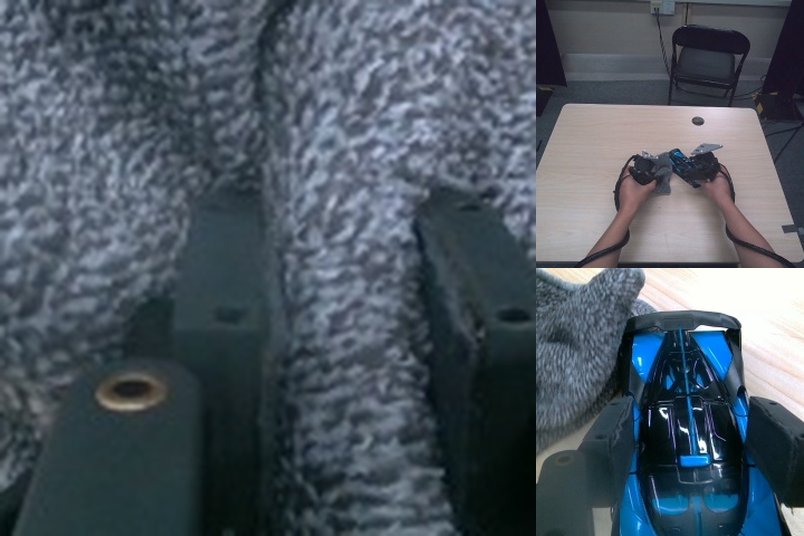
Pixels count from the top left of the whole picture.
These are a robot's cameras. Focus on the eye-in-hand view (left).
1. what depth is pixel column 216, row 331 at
The depth is 67mm.
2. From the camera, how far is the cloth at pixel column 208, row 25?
Somewhere near 81mm.
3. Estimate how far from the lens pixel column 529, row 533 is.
That's 75mm.
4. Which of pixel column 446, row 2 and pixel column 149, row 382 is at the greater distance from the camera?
That would be pixel column 446, row 2.
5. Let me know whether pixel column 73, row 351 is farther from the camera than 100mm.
No
